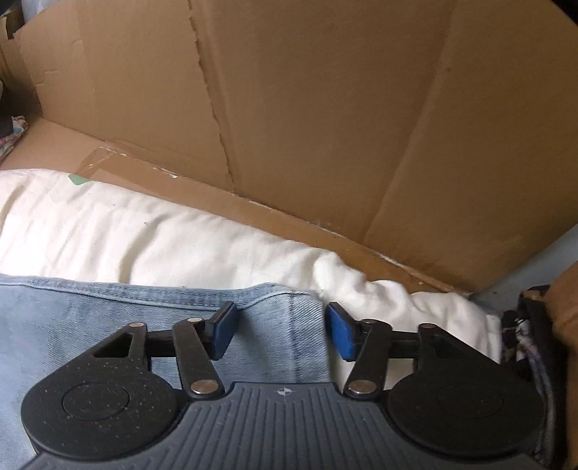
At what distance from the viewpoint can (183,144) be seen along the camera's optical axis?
203 mm

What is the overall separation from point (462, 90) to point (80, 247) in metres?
0.270

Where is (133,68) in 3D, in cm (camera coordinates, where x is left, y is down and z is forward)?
(12.3, -14.2, 15.3)

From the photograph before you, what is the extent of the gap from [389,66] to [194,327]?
128 millimetres

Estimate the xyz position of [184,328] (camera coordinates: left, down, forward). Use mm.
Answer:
(36, 29, 86)

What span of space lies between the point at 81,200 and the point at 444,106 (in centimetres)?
29.5

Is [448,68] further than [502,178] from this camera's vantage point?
No

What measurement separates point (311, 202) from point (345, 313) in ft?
0.306

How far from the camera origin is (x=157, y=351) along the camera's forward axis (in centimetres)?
8.1

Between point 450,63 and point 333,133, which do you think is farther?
point 333,133

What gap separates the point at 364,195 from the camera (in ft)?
0.508

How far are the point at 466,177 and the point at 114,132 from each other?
33.9 centimetres

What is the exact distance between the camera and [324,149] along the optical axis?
0.142 meters

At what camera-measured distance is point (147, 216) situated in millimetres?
196

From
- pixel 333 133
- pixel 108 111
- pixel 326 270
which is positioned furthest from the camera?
pixel 108 111

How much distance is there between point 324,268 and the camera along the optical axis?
165mm

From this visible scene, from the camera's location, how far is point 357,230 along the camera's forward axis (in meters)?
0.185

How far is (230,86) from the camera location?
135mm

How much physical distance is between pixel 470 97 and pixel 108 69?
0.909 feet

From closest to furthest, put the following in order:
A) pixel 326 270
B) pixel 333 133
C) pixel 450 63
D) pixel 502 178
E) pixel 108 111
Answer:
pixel 450 63 → pixel 502 178 → pixel 333 133 → pixel 326 270 → pixel 108 111

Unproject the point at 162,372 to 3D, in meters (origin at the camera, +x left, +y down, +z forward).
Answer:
(0.068, 0.069, 0.123)

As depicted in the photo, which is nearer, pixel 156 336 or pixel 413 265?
pixel 156 336

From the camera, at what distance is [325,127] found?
0.426ft
